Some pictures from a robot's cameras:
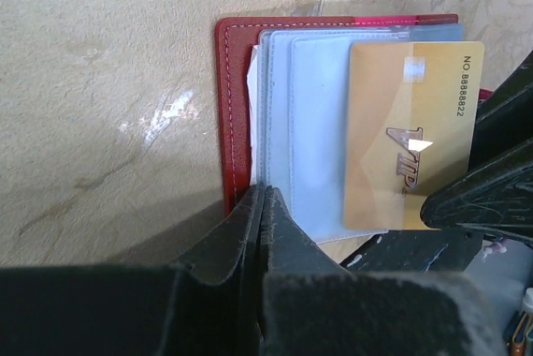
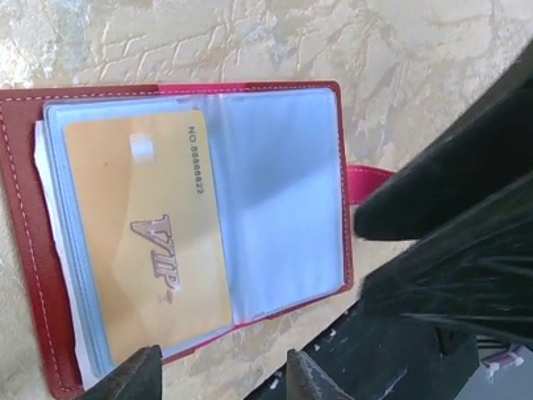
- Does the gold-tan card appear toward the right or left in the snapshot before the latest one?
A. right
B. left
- A. right
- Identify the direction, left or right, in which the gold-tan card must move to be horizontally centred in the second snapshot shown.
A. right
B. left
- A. right
